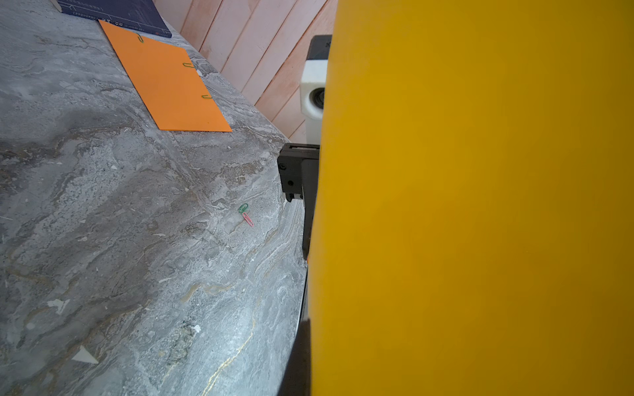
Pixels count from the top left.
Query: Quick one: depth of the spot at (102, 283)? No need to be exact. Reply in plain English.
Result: Seen from the camera, the spot at (102, 283) lies at a depth of 24 centimetres.
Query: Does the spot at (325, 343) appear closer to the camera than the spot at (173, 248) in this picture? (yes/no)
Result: Yes.
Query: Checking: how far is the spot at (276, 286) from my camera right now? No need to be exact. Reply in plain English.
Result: Judging by eye, the spot at (276, 286) is 39 centimetres from the camera.
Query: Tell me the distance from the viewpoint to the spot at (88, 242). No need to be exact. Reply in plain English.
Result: The range from the camera to the spot at (88, 242) is 25 centimetres.
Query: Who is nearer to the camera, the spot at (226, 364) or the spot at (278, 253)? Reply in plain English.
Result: Of the spot at (226, 364) and the spot at (278, 253), the one in front from the camera's view is the spot at (226, 364).
